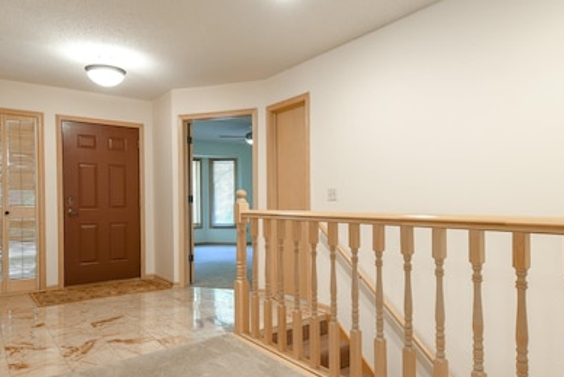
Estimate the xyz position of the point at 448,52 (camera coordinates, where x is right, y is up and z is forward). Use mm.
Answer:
(1134, 919, 2692)

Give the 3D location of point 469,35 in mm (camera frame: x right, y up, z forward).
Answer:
(1217, 992, 2581)

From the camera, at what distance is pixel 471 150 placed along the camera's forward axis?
254cm

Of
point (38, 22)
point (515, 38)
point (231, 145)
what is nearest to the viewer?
point (515, 38)

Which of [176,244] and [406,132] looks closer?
[406,132]

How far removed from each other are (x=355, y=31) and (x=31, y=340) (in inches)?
136

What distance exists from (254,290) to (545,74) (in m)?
2.12

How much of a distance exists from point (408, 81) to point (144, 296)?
131 inches

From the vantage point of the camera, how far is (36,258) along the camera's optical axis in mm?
4362

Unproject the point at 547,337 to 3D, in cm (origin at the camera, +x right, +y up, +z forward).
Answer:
(149, -84, 215)

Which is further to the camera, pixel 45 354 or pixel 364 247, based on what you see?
pixel 364 247

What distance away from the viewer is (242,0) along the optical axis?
2.69 metres

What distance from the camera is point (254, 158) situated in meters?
4.39

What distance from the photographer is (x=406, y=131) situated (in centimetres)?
295

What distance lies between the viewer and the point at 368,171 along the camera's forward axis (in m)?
3.24

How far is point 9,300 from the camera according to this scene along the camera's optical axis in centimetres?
394

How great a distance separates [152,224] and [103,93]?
1.75 m

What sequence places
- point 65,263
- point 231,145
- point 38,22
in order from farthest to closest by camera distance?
1. point 231,145
2. point 65,263
3. point 38,22

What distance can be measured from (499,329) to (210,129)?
6052 mm

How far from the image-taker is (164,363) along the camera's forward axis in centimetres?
211

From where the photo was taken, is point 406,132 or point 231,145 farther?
point 231,145

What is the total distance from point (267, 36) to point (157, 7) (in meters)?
0.92

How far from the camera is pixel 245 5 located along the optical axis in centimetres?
275
